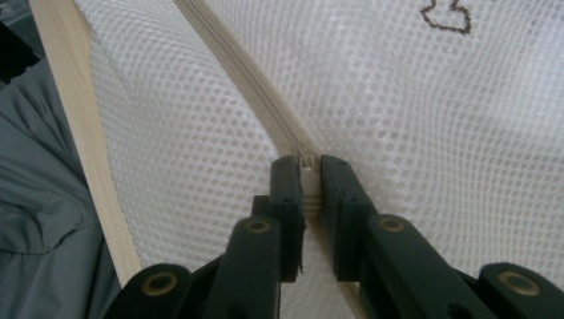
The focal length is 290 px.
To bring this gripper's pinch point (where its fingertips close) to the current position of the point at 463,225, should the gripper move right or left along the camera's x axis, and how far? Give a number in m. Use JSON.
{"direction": "right", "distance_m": 0.058}

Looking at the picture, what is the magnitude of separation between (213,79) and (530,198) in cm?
14.0

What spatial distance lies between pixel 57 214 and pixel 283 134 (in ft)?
0.681

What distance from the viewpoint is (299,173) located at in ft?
0.296

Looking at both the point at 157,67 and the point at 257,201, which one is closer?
the point at 257,201

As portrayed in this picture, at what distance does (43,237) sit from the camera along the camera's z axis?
0.219m

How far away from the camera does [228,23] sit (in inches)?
5.62

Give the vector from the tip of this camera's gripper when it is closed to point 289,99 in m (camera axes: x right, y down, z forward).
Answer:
(-0.006, -0.030, 0.000)

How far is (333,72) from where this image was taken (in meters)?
0.125

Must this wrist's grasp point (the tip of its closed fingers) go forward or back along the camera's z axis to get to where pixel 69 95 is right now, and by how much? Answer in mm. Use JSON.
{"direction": "forward", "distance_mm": 66}

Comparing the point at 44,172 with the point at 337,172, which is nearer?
the point at 337,172

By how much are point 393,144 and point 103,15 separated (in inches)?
5.81

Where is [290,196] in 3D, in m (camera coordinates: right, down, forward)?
(0.002, 0.010, 0.076)

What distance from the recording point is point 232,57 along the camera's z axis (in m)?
0.126

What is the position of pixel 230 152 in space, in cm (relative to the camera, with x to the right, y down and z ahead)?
(-1.7, -0.2, 9.7)

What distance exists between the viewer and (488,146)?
12.2cm

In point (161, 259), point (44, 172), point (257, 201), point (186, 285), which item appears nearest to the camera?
point (186, 285)

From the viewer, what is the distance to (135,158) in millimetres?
120

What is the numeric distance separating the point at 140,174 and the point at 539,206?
16.7cm

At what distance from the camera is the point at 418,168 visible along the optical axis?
0.320 feet

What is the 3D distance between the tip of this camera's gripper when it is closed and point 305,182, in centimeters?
1.9

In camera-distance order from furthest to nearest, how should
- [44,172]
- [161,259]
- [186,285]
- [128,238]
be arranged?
1. [44,172]
2. [128,238]
3. [161,259]
4. [186,285]

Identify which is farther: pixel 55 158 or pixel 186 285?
pixel 55 158

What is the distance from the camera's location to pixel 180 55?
12.1 cm

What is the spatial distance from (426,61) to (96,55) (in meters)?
0.146

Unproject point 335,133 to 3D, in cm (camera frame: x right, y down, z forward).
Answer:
(1.9, -0.9, 10.1)

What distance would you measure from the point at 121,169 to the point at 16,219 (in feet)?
0.540
